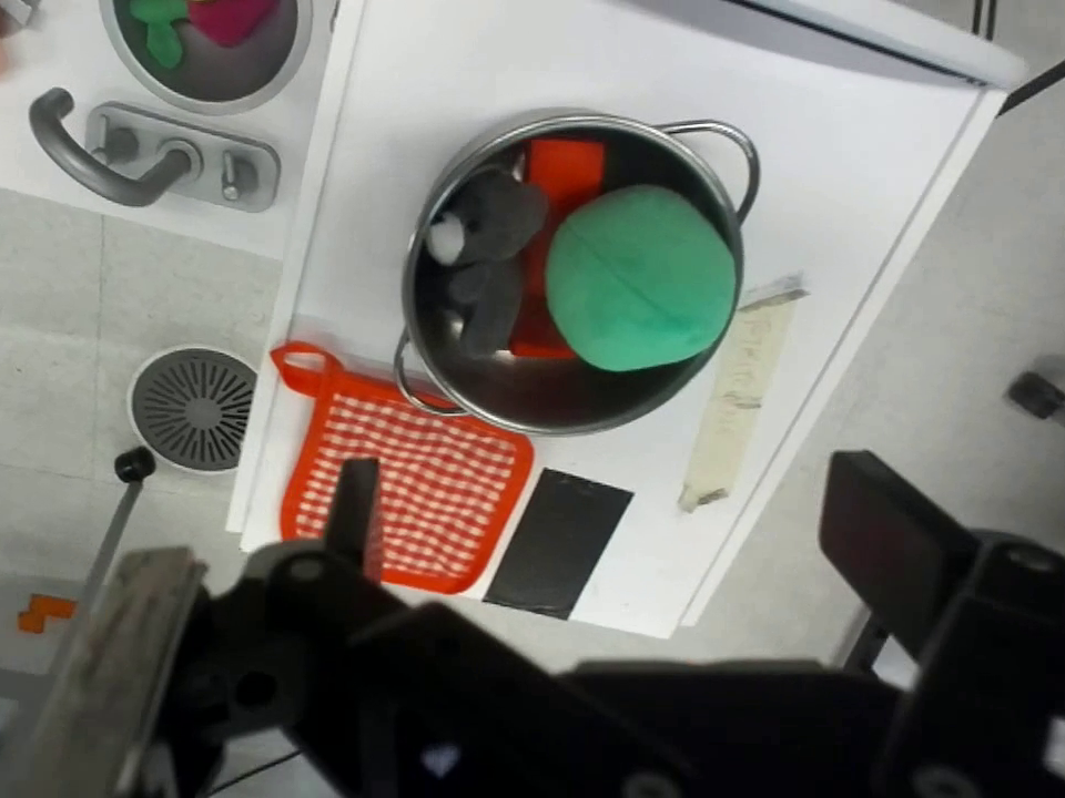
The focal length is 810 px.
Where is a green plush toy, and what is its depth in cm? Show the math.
Pixel: (641, 278)
Edge pixels: (555, 323), (722, 239)
Size in the image = √((722 − 555)² + (323 − 239)²) = 187 px
Real size ≈ 6.3 cm
Depth = focal length × real size ÷ size in the image = 810 × 6.3 ÷ 187 = 27.3 cm
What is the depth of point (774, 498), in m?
1.425
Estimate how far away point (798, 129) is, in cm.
31.9
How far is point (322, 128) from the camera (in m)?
0.314
